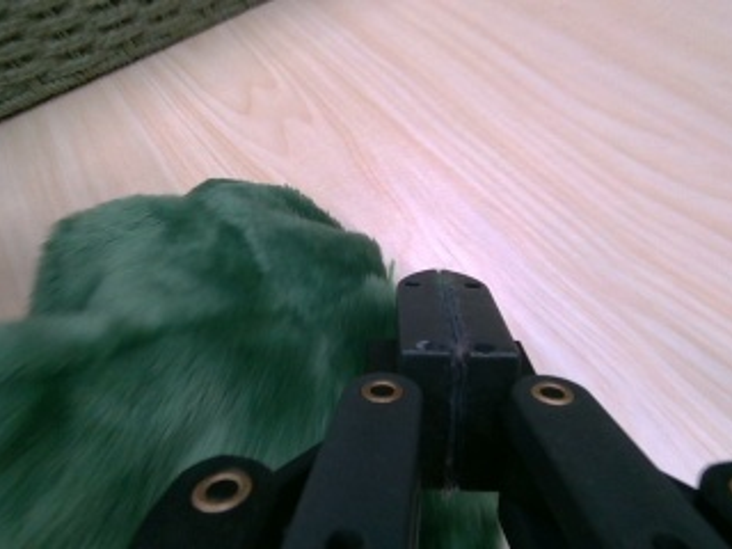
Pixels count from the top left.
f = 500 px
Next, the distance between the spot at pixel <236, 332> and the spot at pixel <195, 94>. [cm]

I'd say 22.1 cm.

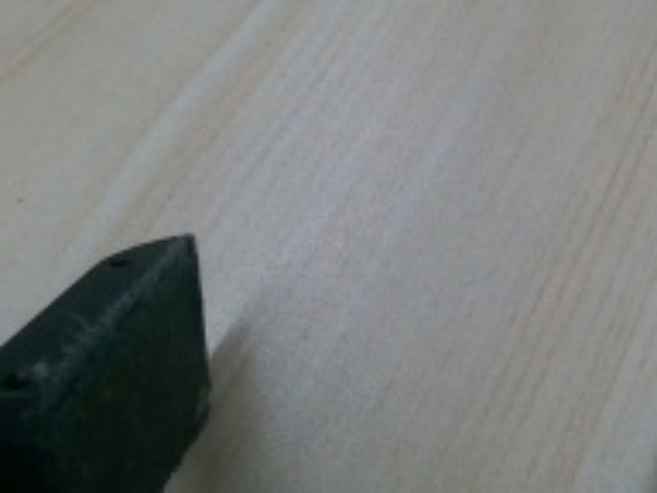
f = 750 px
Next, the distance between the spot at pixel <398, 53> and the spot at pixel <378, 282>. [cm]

I'd say 4.4 cm.

